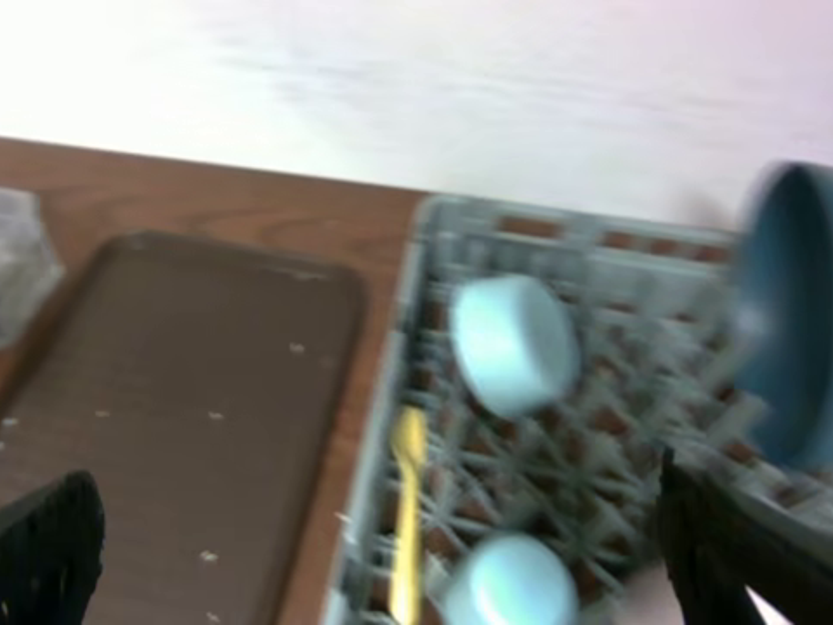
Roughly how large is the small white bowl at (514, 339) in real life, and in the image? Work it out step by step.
Real size ≈ 10.5 cm
Edges: (498, 278), (531, 411)
Size in the image = √((531 - 498)² + (411 - 278)²) = 137 px
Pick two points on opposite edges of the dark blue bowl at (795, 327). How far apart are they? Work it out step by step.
Real size ≈ 17.3 cm
Edges: (832, 169), (832, 464)
Size in the image = 464 - 169 = 295 px
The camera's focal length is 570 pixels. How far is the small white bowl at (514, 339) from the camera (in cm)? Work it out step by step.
Depth = focal length · real size / size in the image = 570 · 10.5 / 137 = 43.7 cm
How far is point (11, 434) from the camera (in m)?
0.489
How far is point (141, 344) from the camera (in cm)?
54.4
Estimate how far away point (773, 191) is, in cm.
39.5
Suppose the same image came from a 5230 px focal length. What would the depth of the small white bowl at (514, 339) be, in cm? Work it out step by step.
Depth = focal length · real size / size in the image = 5230 · 10.5 / 137 = 400.8 cm
